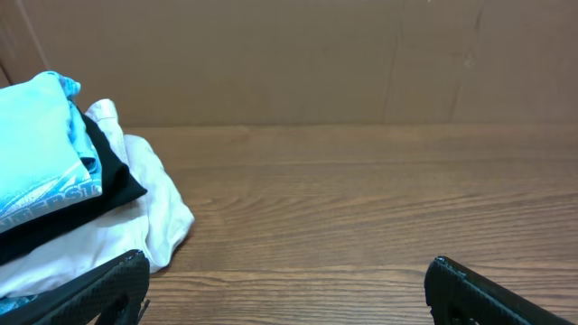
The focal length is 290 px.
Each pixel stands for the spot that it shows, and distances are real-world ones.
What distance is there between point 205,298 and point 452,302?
241 millimetres

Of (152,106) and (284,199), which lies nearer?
(284,199)

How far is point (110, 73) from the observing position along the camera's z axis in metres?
0.57

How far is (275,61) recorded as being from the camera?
0.56m

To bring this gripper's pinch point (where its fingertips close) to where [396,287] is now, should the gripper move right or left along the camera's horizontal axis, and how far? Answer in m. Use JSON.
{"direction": "right", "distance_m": 0.102}

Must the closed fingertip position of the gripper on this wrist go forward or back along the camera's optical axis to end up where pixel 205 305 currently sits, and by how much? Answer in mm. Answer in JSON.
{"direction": "forward", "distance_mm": 169}

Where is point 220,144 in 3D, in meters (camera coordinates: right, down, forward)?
(-0.128, -0.034, 0.543)

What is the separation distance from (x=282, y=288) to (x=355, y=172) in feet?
0.77

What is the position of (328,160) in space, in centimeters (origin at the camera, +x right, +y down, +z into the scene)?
(6.3, -0.5, 49.2)

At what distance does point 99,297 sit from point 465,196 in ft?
1.45

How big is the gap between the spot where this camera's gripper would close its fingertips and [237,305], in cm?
19.9

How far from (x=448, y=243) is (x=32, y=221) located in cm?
40.1

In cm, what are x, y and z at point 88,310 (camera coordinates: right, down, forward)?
(-4.7, 3.4, 6.8)

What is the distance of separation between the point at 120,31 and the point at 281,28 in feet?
0.96

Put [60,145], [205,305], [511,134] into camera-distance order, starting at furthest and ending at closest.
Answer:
[511,134]
[205,305]
[60,145]

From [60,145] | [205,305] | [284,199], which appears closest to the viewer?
[60,145]

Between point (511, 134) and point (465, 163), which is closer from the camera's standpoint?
point (465, 163)

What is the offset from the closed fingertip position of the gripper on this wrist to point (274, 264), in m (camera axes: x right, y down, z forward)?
(-0.016, 0.072, 0.208)

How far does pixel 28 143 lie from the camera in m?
0.24

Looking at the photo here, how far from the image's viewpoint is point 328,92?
0.59m

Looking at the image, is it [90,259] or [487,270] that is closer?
[90,259]

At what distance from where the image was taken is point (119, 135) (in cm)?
38.0

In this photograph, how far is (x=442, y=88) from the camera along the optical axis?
593 mm

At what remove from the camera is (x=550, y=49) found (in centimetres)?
55.6

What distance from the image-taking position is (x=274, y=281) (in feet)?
0.94

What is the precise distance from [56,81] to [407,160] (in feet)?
1.62

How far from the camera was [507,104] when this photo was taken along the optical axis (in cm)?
61.4
